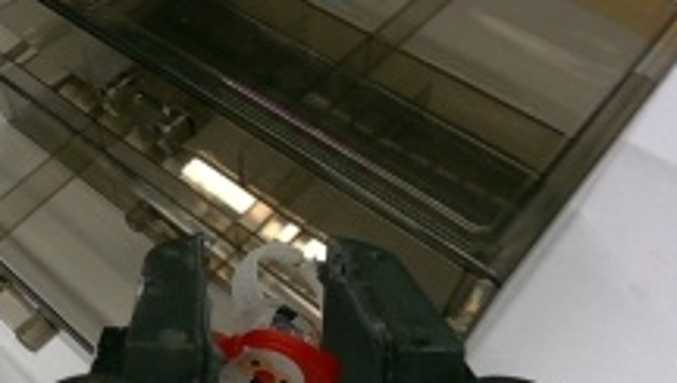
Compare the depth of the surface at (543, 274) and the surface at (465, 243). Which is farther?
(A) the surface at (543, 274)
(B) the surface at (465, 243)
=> A
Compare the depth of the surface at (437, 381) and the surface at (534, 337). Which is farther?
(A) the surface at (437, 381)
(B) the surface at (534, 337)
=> B
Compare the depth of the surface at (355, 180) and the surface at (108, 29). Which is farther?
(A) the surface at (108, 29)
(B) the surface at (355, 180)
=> A
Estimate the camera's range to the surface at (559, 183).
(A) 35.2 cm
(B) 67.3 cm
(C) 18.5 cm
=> C
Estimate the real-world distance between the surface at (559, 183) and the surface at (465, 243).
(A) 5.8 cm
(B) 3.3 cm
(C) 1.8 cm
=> B
